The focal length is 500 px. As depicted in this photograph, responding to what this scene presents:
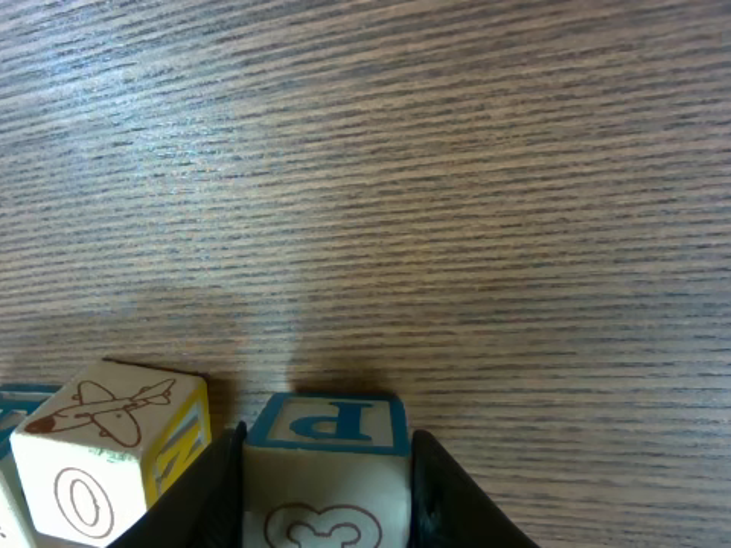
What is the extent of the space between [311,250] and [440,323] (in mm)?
31

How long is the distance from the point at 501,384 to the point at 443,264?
30 mm

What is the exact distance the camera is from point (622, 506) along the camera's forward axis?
0.373ft

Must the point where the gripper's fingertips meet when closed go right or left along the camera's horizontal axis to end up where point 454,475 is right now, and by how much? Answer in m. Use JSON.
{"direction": "right", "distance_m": 0.021}

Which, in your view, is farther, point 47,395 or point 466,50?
point 47,395

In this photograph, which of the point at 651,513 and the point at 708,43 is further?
the point at 651,513

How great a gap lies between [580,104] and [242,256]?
2.76 inches

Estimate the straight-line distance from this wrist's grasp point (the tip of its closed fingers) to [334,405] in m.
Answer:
0.01

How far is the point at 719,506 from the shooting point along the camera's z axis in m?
0.11

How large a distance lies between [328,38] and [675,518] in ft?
0.41

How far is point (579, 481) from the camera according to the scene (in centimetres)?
11.3

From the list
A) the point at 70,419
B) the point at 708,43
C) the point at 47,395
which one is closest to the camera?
the point at 708,43

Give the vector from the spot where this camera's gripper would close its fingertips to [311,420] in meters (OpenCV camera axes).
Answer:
(-0.003, -0.006, 0.002)

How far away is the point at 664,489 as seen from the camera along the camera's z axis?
0.11m

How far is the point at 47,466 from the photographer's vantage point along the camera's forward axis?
0.10 metres

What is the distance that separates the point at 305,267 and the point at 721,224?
0.08 metres

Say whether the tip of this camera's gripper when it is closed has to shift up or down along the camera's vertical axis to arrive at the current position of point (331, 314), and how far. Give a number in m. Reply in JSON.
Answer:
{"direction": "up", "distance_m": 0.026}

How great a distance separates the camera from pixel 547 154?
3.50 inches

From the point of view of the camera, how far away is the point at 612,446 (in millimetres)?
108

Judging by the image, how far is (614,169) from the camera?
8.8 centimetres

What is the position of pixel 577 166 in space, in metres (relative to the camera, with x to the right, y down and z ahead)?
(0.037, -0.019, 0.089)

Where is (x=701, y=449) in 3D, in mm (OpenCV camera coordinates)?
(68, 36, 106)

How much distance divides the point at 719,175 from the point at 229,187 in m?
0.09

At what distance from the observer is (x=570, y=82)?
0.277 feet

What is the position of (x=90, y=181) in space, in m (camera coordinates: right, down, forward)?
(-0.061, -0.020, 0.104)

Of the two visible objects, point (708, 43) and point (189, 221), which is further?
point (189, 221)

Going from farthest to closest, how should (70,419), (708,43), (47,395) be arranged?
1. (47,395)
2. (70,419)
3. (708,43)
